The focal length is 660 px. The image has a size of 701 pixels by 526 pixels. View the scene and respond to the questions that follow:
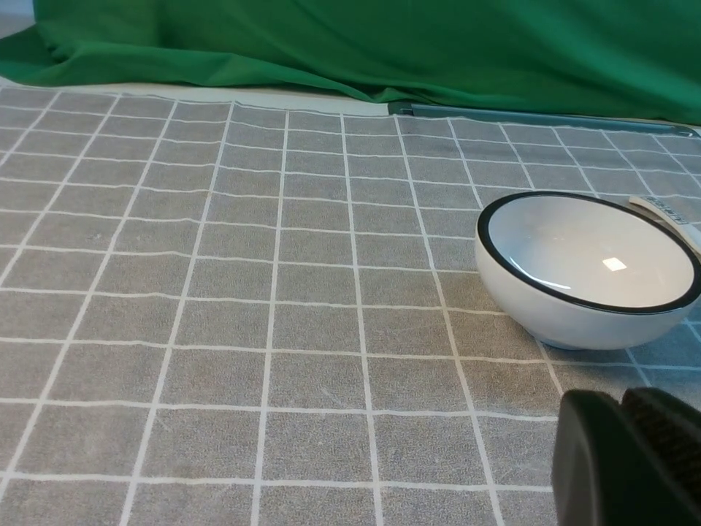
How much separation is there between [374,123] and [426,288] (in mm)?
233

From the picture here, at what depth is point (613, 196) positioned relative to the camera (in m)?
0.504

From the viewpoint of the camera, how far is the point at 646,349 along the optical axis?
0.355 meters

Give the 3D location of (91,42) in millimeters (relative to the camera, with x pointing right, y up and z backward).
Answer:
(-218, 186, -564)

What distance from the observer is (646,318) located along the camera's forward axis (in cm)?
29.4

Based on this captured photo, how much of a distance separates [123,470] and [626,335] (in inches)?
8.87

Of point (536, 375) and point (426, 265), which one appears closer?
point (536, 375)

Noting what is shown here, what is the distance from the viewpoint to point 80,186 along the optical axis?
16.99 inches

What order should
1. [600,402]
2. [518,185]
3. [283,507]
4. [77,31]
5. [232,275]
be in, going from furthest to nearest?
[77,31] → [518,185] → [232,275] → [283,507] → [600,402]

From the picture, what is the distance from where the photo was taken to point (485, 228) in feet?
1.113

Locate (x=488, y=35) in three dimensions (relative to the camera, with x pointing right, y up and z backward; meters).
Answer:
(0.124, 0.204, -0.593)

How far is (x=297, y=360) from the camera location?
1.048ft

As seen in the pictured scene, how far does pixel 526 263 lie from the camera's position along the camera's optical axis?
360 millimetres

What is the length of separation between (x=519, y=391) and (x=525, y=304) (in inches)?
1.72

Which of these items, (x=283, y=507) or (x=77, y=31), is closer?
(x=283, y=507)

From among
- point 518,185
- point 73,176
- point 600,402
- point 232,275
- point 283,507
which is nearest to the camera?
point 600,402

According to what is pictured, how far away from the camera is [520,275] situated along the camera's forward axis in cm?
30.7

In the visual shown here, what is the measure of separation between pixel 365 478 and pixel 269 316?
108mm

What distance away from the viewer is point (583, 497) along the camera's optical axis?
0.324 feet

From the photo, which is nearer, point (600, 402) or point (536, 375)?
point (600, 402)

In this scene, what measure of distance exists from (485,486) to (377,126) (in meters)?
0.361

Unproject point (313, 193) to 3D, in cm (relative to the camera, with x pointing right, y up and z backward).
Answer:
(-2.6, 4.8, -45.7)

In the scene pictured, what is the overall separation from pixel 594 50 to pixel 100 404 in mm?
524
